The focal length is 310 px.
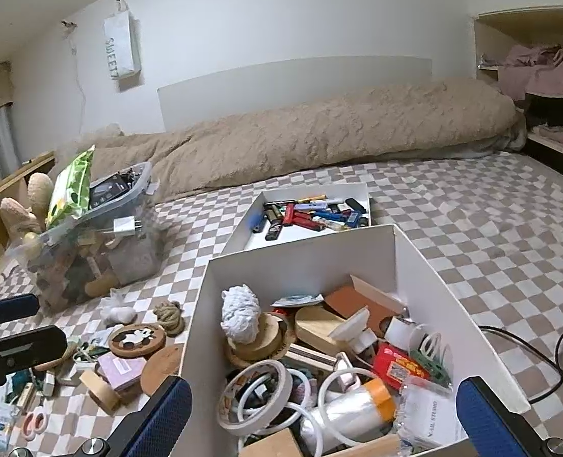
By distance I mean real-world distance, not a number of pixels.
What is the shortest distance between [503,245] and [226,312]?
0.51 metres

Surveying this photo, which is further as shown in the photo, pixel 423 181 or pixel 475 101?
pixel 475 101

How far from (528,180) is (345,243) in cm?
73.2

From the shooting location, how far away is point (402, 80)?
119.1 centimetres

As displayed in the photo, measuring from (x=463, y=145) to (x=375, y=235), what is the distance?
30.15 inches

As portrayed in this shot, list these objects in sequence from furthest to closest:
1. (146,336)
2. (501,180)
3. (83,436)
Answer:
(501,180) > (146,336) > (83,436)

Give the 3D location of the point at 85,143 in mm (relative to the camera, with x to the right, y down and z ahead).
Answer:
(-840, -401, 1135)

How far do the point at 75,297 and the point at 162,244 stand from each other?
10.26 inches

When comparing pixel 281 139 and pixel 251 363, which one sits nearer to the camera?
pixel 251 363

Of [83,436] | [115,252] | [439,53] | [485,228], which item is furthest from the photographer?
[439,53]

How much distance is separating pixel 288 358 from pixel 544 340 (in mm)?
344

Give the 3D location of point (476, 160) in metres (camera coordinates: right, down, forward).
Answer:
(0.644, -0.263, 0.911)

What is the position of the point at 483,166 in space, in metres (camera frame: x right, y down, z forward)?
(0.638, -0.235, 0.865)

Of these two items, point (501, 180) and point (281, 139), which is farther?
point (281, 139)

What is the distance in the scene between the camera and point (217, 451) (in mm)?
245

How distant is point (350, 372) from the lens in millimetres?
281

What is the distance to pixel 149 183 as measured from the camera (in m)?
0.69

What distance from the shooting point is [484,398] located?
7.2cm

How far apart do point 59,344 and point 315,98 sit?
1274mm

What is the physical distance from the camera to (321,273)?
43.9cm

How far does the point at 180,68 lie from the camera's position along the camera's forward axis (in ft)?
3.82

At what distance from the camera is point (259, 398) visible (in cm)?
30.6

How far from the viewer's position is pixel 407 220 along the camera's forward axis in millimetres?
647
